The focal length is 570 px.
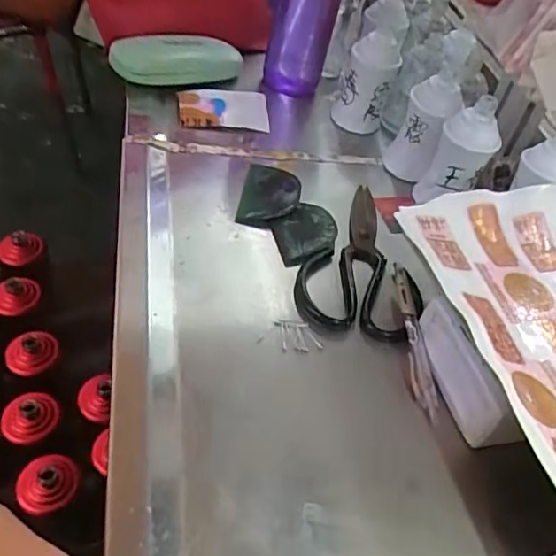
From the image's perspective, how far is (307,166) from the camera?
596 millimetres

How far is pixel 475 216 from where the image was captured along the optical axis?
0.487m

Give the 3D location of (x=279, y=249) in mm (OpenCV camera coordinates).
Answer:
(1, -25, 495)

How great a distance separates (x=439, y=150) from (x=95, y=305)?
77.5 centimetres

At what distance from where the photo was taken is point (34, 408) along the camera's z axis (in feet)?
2.574

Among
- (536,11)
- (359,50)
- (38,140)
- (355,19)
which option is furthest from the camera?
(38,140)

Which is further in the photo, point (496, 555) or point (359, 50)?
point (359, 50)

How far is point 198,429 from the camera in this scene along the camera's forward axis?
369mm

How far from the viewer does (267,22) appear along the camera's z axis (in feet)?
2.399

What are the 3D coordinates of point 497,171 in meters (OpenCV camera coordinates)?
(0.235, -0.114, 0.608)

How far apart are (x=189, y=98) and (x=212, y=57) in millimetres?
61

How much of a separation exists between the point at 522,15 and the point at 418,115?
136 mm

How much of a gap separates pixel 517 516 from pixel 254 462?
172mm

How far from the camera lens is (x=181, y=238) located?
49.0 centimetres

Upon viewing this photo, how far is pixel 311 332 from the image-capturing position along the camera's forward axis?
44.4 cm

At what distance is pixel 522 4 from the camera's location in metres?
0.437

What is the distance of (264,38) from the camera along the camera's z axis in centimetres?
78.0

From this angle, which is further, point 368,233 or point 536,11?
point 368,233

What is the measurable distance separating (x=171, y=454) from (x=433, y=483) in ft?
0.566

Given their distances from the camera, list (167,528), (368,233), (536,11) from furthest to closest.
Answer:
1. (368,233)
2. (536,11)
3. (167,528)

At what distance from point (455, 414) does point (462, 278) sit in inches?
4.00

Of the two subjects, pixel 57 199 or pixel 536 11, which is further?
pixel 57 199

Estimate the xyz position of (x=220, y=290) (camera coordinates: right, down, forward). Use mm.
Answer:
(-46, 10, 454)
